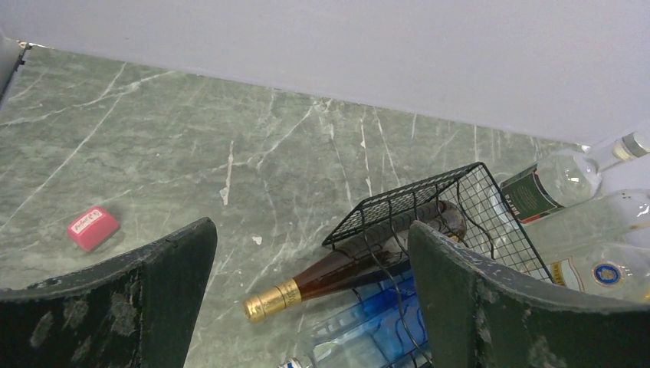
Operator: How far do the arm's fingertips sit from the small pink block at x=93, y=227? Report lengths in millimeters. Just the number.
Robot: 311
